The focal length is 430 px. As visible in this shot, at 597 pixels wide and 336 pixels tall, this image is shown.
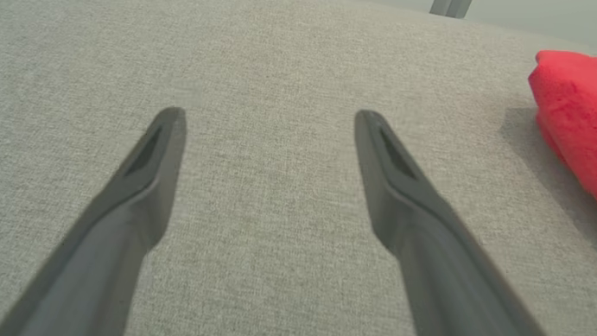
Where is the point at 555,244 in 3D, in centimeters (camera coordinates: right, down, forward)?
(13.5, 3.9, 24.2)

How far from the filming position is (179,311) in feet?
0.61

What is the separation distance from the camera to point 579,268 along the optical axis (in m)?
0.24

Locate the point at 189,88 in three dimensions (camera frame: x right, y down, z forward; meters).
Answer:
(-0.073, -0.053, 0.275)

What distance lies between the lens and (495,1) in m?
0.77

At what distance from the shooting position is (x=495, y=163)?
275mm

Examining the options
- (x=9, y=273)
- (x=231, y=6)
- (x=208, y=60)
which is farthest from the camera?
(x=231, y=6)

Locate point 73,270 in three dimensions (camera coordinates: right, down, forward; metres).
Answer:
(-0.034, 0.016, 0.064)

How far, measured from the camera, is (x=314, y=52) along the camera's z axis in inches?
13.14

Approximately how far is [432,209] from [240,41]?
279 millimetres

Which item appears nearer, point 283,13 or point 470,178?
point 470,178

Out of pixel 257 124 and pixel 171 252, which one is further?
pixel 257 124

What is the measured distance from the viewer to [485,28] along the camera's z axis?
45.7 cm

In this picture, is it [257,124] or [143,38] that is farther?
[143,38]

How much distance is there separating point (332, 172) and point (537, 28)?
75.4 centimetres

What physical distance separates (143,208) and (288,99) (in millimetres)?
213

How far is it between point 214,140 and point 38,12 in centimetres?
21.4

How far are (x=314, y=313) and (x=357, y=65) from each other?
0.20 metres

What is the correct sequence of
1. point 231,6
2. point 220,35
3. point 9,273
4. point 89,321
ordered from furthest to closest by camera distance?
point 231,6 > point 220,35 > point 9,273 > point 89,321

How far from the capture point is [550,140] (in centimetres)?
29.3

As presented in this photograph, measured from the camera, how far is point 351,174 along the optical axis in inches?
9.75

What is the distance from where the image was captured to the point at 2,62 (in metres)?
0.27

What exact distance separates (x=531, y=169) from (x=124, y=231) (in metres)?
0.27
